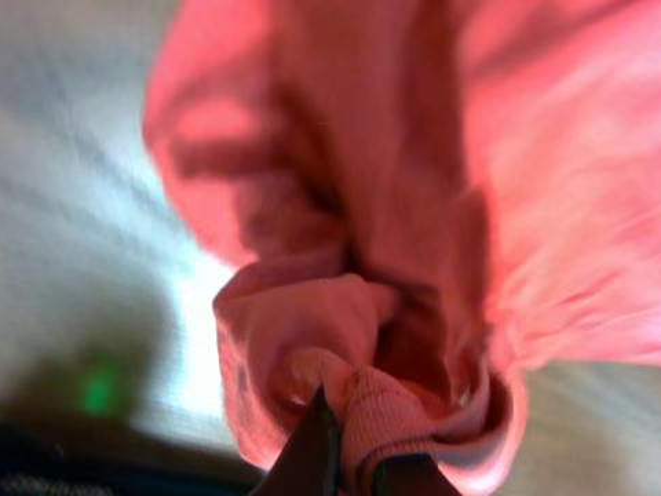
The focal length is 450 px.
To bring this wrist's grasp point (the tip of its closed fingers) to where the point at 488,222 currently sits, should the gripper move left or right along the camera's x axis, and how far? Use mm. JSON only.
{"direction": "right", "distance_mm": 73}

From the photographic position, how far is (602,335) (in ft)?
0.83

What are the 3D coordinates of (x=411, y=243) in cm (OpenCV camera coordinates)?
(3.5, -0.2, 19.4)

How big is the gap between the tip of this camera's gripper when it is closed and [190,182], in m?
0.12

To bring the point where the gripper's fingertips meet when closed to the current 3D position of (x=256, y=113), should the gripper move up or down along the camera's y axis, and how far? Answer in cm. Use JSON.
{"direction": "up", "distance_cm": 8.7}

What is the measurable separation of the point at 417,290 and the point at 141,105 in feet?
0.43

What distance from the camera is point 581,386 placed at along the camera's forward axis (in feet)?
0.91

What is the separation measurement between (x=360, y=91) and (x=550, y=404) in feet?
0.76

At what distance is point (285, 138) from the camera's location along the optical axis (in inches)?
7.16

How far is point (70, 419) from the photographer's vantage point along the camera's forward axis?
8.85 inches

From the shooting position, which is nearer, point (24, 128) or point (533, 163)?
point (24, 128)

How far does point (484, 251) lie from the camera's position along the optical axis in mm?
216

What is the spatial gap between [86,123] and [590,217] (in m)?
0.23

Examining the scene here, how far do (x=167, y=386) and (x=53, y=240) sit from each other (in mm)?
88

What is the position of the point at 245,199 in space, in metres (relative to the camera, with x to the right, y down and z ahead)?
(-0.035, -0.020, 0.187)

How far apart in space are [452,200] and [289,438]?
15.4 centimetres

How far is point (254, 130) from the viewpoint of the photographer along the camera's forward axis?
179 millimetres

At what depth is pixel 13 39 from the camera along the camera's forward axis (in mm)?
156

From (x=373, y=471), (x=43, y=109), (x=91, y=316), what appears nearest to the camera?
(x=373, y=471)

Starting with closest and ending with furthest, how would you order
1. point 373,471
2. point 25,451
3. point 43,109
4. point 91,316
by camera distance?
point 373,471 → point 43,109 → point 91,316 → point 25,451

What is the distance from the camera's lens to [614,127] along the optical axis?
0.20m

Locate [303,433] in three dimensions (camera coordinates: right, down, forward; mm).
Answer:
(-4, 30, 72)

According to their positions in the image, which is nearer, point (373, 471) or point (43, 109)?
point (373, 471)

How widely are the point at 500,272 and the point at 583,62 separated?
0.10 metres

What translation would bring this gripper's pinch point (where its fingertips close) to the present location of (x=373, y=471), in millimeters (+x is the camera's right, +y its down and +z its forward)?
(2, -1, -30)

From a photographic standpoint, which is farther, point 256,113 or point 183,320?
point 183,320

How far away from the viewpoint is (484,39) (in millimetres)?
176
